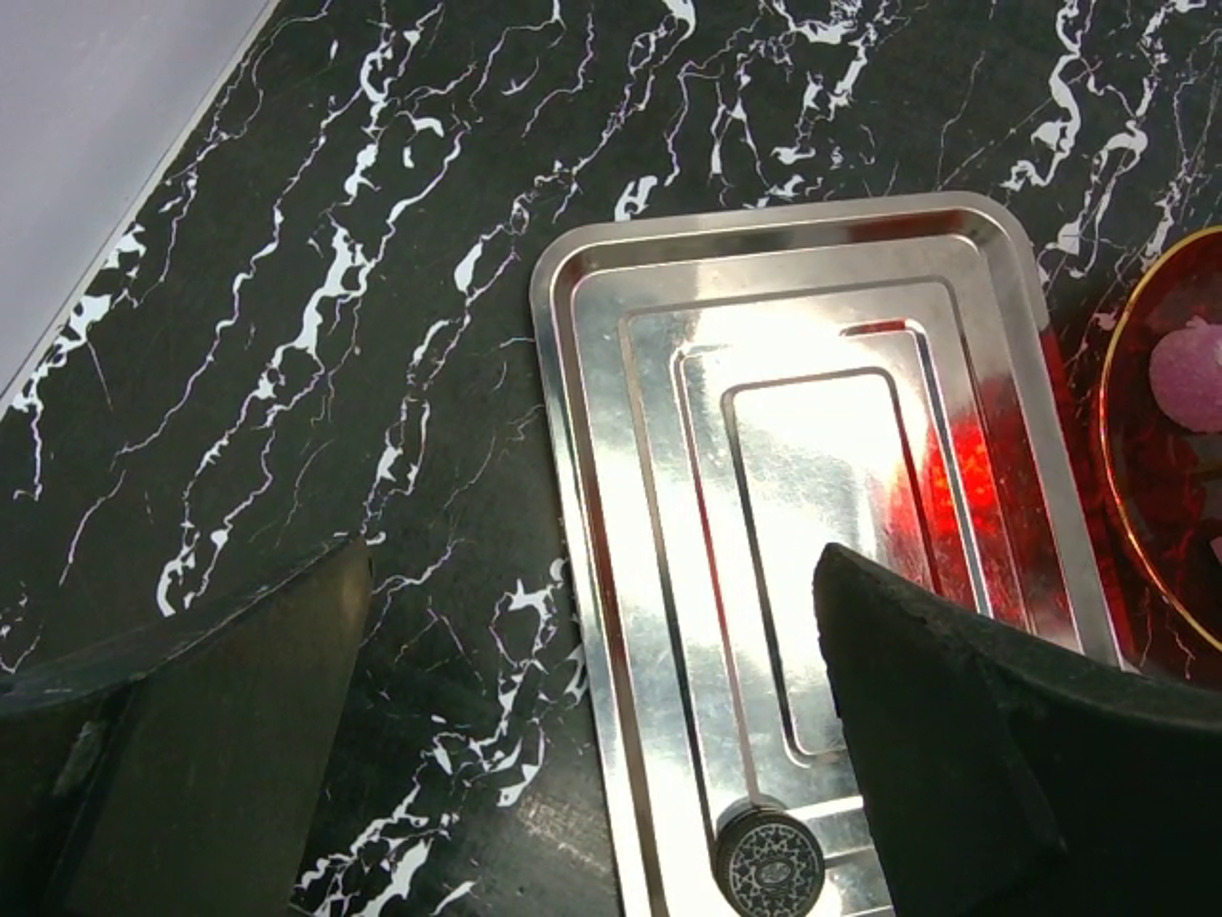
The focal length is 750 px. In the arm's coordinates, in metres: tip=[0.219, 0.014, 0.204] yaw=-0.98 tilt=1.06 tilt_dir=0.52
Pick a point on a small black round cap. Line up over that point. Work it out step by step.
Small black round cap: at (768, 860)
Where the gripper would land: (545, 585)
Error right in the picture ≈ 0.095 m
Error up in the picture ≈ -0.115 m
Picture right, in the arm's axes = (cos(yaw), sin(yaw)) = (cos(-0.98), sin(-0.98)) = (0.557, -0.830)
Picture up, in the arm's axes = (-sin(yaw), cos(yaw)) = (0.830, 0.557)
Move = error right * picture right + error up * picture up = 0.095 * (0.557, -0.830) + (-0.115) * (0.830, 0.557) = (-0.043, -0.143) m
Target = tip + move = (0.219, 0.014) + (-0.043, -0.143) = (0.176, -0.129) m
Length of the move = sqrt((-0.043)^2 + (-0.143)^2) = 0.149 m
Lined up before moving (within 0.02 m)? 0.149 >= 0.02, so no
